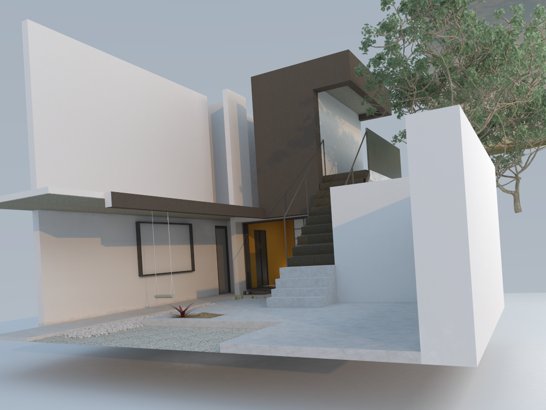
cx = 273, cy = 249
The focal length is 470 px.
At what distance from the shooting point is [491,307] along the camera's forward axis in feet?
19.2

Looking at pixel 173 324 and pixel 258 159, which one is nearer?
pixel 173 324

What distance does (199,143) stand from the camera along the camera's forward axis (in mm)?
13329

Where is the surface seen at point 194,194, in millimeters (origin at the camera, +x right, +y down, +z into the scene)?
(-2168, -1513, 12975)

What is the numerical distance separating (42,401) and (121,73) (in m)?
7.65

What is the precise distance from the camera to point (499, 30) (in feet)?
30.4

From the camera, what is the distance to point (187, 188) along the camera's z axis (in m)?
12.8

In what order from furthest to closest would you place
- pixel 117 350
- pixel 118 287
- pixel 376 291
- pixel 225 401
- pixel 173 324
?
pixel 118 287 → pixel 117 350 → pixel 376 291 → pixel 173 324 → pixel 225 401

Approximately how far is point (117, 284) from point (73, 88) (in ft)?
13.8

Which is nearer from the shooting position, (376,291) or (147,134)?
(376,291)

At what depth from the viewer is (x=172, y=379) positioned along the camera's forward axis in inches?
277

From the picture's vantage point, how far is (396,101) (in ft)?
33.9

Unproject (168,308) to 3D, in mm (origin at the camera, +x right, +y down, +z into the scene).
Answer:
(-2367, 1333, 10691)

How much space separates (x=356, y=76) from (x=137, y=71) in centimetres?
522

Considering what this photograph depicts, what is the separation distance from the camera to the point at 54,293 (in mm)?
9050

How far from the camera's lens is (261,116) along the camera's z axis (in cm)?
1235

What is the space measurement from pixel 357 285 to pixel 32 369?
19.9 ft

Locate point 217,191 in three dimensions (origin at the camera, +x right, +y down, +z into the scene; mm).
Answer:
(-1695, -1768, 14458)

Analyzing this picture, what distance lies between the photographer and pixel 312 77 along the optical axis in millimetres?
11620

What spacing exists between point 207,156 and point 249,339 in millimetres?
8945

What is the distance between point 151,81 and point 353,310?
7.87m

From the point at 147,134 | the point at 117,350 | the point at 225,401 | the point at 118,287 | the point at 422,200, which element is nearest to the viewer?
the point at 422,200
